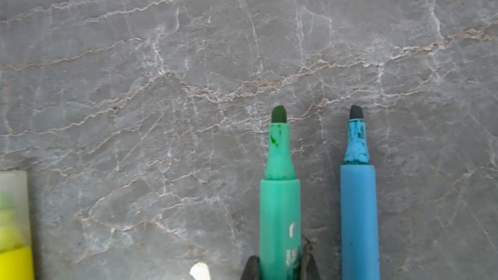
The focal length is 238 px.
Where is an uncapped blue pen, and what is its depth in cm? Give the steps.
Pixel: (360, 243)
Edges: (341, 230), (378, 229)
Size in the image = √((378 - 341)² + (230 - 229)²) = 37 px
Real size ≈ 1.5 cm
Depth = focal length · real size / size in the image = 238 · 1.5 / 37 = 9.6 cm
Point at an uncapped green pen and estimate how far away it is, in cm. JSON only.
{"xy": [278, 217], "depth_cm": 8.2}
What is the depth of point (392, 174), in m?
0.112
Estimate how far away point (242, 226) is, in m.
0.113
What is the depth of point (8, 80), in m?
0.131
